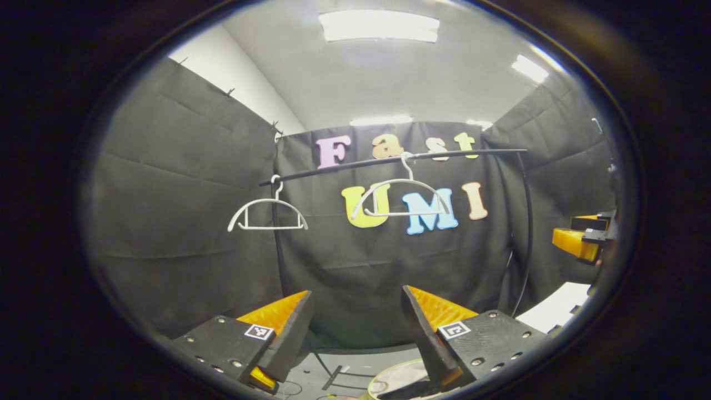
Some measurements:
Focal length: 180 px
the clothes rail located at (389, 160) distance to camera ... 50.5 cm.
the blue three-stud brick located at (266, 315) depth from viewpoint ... Not in this picture.
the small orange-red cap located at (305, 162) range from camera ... No small orange-red cap in view.
